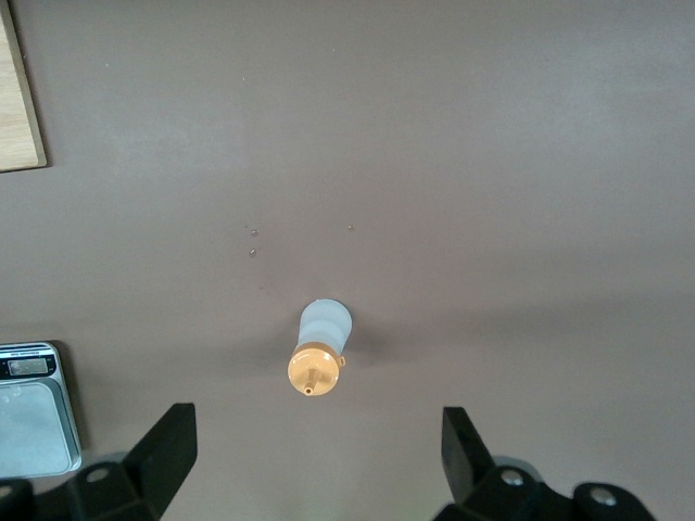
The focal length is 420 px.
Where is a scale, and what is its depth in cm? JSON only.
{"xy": [39, 442], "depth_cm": 59.6}
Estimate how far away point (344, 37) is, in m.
0.514
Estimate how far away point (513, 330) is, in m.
0.581
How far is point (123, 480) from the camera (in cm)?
10.8
